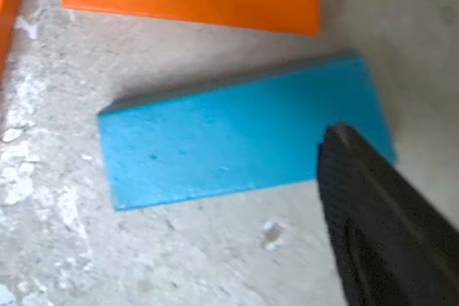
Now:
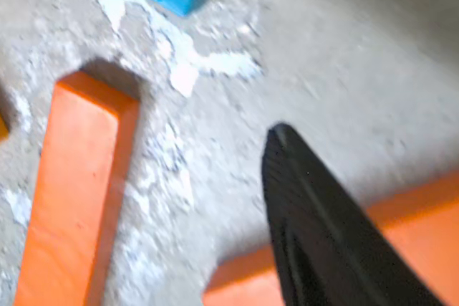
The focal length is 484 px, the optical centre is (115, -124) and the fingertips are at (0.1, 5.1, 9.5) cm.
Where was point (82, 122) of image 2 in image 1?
out of view
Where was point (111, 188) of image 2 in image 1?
[4, 10]
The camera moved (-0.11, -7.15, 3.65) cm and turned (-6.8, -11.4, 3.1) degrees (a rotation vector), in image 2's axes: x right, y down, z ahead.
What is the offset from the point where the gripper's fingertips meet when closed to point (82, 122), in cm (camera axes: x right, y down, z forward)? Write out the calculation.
In image 1: out of view, so can't triangulate
Depth by eye ~ 16.8 cm
Right of the camera ~ -1.1 cm
Down from the camera ~ 8.0 cm
From the fingertips = (right, down, depth) - fingertips = (-1.1, 8.0, 16.8) - (0.1, 5.1, 9.5) = (-1.2, 2.9, 7.3) cm
Between the fingers? no
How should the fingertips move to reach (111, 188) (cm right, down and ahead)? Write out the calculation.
In image 1: (4, 10)
Lens distortion: small
With the camera's turn undone = (4, 10) rotated by (6.8, 11.4, -3.1) degrees = (109, -50)
Parallax in y = -50 - 188 = -238 px
Pixels from centre = -50 - (-124) = 74 px
Depth = (focal length * move down - pixels from centre * move ahead) / parallax = (484 * (-7.15) - 74 * 3.65) / (-238) = (-3460.6 - 270.1) / (-238) = -3730.7 / (-238) = 15.7 cm
Right of the camera ~ -0.1 cm
Down from the camera ~ 9.4 cm
From the fingertips = (right, down, depth) - fingertips = (-0.1, 9.4, 15.7) - (0.1, 5.1, 9.5) = (-0.2, 4.3, 6.2) cm
Between the fingers? no
